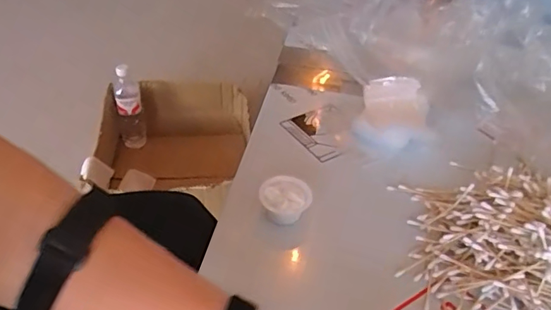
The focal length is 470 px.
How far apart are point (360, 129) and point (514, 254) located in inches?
9.45

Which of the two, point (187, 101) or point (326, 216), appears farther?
point (187, 101)

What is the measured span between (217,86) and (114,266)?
99.0cm

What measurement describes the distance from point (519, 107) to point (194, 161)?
85.2cm

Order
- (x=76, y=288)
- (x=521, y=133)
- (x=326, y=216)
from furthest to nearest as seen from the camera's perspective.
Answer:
(x=521, y=133), (x=326, y=216), (x=76, y=288)

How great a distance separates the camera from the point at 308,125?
635 millimetres

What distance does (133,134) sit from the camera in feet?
4.080

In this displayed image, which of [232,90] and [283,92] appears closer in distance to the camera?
[283,92]

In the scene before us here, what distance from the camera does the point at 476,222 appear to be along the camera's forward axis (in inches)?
18.07

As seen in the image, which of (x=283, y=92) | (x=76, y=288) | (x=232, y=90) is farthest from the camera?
(x=232, y=90)

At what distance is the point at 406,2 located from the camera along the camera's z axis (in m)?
0.768

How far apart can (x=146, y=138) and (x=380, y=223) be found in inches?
35.55

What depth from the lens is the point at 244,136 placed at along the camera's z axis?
50.08 inches

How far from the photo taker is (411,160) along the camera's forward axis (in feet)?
1.909

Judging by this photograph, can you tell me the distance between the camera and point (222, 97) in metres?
1.243

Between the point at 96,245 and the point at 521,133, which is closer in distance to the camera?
the point at 96,245

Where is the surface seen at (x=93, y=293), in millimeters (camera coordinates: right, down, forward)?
(-105, 80, 273)

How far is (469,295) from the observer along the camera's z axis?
43.4cm

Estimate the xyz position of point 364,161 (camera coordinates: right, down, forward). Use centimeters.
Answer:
(10.8, 0.7, 57.7)

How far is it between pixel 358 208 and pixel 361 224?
2.5cm

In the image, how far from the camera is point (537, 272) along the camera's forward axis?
41.4 centimetres

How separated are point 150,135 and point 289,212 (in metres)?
0.884

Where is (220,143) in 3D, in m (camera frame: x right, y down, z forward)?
(-0.147, -0.030, 1.272)
